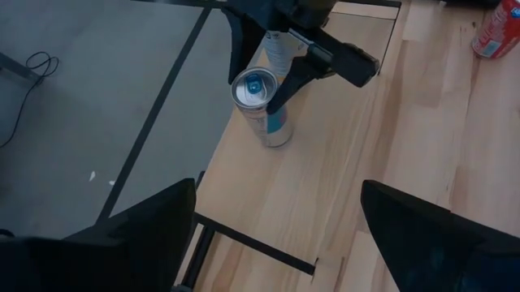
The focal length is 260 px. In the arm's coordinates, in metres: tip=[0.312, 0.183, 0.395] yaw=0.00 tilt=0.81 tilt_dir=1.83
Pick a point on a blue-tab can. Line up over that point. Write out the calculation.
Blue-tab can: pixel (255, 83)
Spot straight below the gripper: (322, 244)
Gap right in the picture: about -0.048 m
Gap up in the picture: about 0.153 m
Picture right, in the arm's axes = (cos(yaw), sin(yaw)) = (cos(0.00), sin(0.00)) = (1.000, 0.000)
Picture up, in the arm's axes = (-sin(yaw), cos(yaw)) = (0.000, 1.000)
Move = gap right * picture right + gap up * picture up = -0.048 * (1.000, 0.000) + 0.153 * (0.000, 1.000) = (-0.048, 0.153) m
New position = tip + move = (0.312, 0.183) + (-0.048, 0.153) = (0.264, 0.336) m
Distance to move = sqrt((-0.048)^2 + 0.153^2) = 0.160 m
Lined up before moving (within 0.02 m)? 0.160 >= 0.02, so no
